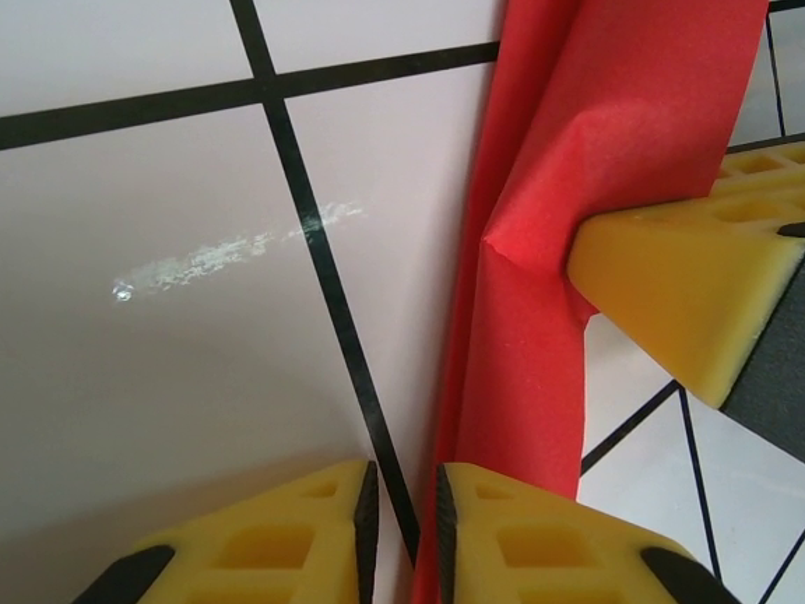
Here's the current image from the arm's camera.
(1) sideways + vertical offset from gripper axis to the red paper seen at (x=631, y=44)
Options: left 4.4cm, up 6.7cm | right 4.4cm, down 6.7cm | left 4.4cm, down 6.7cm | right 4.4cm, up 6.7cm
Solution: right 4.4cm, up 6.7cm
(2) Question for the scene: gripper goes 2cm ahead in its facing direction — is the red paper still beyond it?
Options: Yes | No
Solution: Yes
